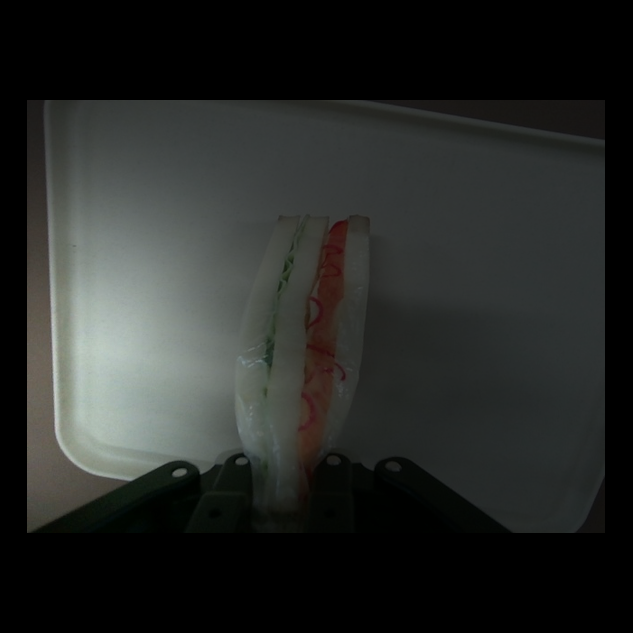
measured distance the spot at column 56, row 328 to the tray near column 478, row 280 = 27.7 cm
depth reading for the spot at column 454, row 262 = 21.6 cm
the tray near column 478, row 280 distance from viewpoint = 21.8 cm
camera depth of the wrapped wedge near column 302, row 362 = 12.8 cm
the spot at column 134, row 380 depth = 24.4 cm
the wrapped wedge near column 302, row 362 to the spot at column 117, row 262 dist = 16.5 cm
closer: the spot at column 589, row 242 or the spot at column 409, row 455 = the spot at column 589, row 242
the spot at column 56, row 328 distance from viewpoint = 23.2 cm
